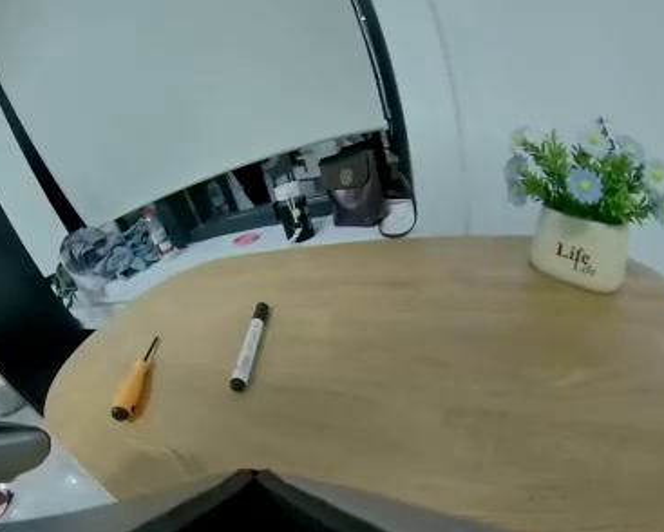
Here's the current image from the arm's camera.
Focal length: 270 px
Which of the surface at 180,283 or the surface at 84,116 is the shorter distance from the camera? That's the surface at 180,283.
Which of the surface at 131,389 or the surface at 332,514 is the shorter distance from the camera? That's the surface at 332,514.
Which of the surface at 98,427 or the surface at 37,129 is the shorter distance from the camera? That's the surface at 98,427.
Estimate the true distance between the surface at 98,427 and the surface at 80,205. Looks like 162.2cm.
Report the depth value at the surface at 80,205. Looks like 118.4cm.
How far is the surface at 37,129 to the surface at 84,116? I'd say 60.0cm.
